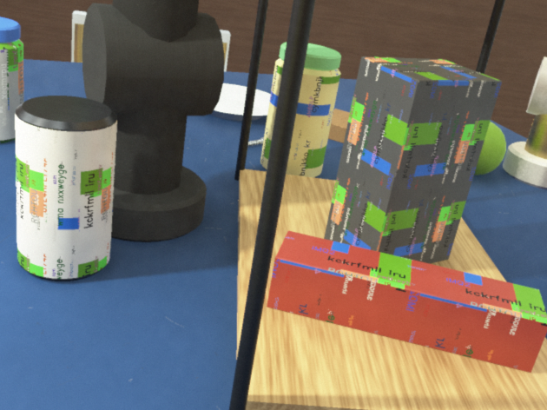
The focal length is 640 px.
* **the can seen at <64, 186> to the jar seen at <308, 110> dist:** 310mm
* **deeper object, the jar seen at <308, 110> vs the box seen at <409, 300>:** the jar
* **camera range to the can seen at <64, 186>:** 437mm
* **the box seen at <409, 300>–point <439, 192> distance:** 124mm
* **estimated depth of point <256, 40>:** 630mm
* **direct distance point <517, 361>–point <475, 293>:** 54mm
